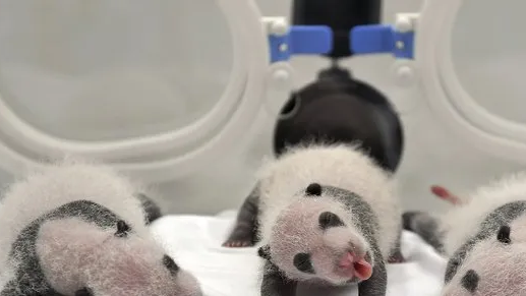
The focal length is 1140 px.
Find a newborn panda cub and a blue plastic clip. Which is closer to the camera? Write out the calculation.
Newborn panda cub: pixel (83, 256), depth ≈ 62.8 cm
Blue plastic clip: pixel (383, 41), depth ≈ 85.5 cm
Comparison: 62.8 < 85.5
Closer: newborn panda cub
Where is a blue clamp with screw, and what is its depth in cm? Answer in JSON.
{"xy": [297, 40], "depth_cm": 84.5}
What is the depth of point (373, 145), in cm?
83.9
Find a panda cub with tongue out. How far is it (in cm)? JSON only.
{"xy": [326, 230], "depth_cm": 63.4}
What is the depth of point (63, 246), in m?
0.64
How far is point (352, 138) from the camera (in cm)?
83.7
